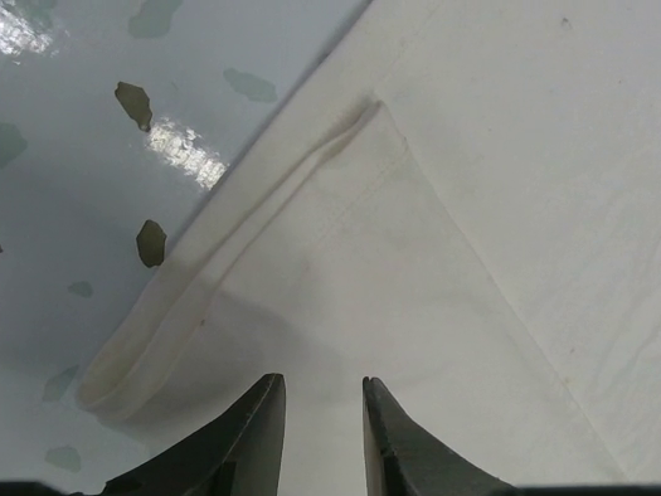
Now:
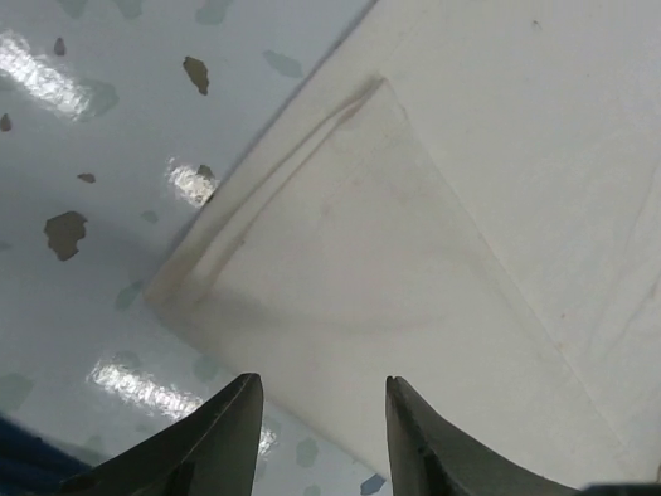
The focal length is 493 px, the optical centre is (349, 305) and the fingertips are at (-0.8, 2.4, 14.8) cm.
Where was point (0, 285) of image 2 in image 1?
out of view
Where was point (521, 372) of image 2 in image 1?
[524, 414]
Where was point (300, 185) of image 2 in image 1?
[275, 237]
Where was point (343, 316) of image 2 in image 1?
[326, 381]
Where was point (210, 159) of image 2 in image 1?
[158, 212]
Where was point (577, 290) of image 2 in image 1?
[589, 322]
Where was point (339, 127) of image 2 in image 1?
[323, 165]
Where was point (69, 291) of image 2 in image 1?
out of view
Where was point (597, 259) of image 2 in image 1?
[613, 287]
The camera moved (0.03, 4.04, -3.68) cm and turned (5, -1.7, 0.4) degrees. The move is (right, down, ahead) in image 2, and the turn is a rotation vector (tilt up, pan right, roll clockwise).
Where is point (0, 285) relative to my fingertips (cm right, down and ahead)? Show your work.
Same point in image 1: out of view, so can't triangulate
Depth ≈ 16.2 cm
Right of the camera = (x - centre x) × depth / focal length = (0 - 349) × 16.2 / 493 = -11.5 cm
Down from the camera = (y - centre y) × depth / focal length = (285 - 305) × 16.2 / 493 = -0.7 cm
Offset = (right, down, depth) - fingertips = (-11.5, -0.7, 16.2) - (-0.8, 2.4, 14.8) = (-10.7, -3.1, 1.4) cm
Between the fingers? no
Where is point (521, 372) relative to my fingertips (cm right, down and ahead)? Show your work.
Same point in image 1: (524, 414)
Lens distortion: small
With the camera's turn undone = (524, 414) rotated by (-5, 1.7, -0.4) degrees = (546, 460)
Parallax in y = 460 - 372 = 88 px
Pixels from centre = 460 - 305 = 155 px
Depth = (focal length × move down - pixels from centre × move ahead) / parallax = (493 × 4.04 - 155 × (-3.68)) / 88 = (1991.72 - (-570.4)) / 88 = 2562.12 / 88 = 29.1 cm
Right of the camera = (x - centre x) × depth / focal length = (521 - 349) × 29.1 / 493 = 10.2 cm
Down from the camera = (y - centre y) × depth / focal length = (372 - 305) × 29.1 / 493 = 4.0 cm
Offset = (right, down, depth) - fingertips = (10.2, 4.0, 29.1) - (-0.8, 2.4, 14.8) = (11.0, 1.6, 14.3) cm
Between the fingers? no
